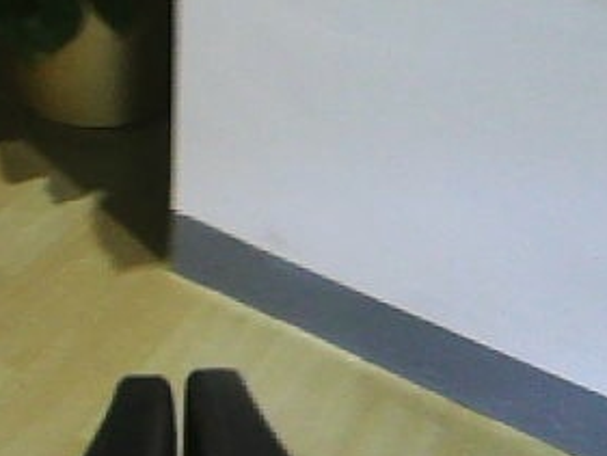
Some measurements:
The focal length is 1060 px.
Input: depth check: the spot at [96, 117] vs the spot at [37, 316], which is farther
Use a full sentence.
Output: Between the spot at [96, 117] and the spot at [37, 316], the one lying at greater depth is the spot at [96, 117].
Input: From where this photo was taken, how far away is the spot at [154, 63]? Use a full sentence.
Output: The spot at [154, 63] has a depth from the camera of 5.6 ft.
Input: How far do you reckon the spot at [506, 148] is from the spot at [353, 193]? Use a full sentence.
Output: Measured in 3D, the distance from the spot at [506, 148] to the spot at [353, 193] is 0.7 ft.
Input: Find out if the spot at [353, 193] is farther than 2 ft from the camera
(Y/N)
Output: Y
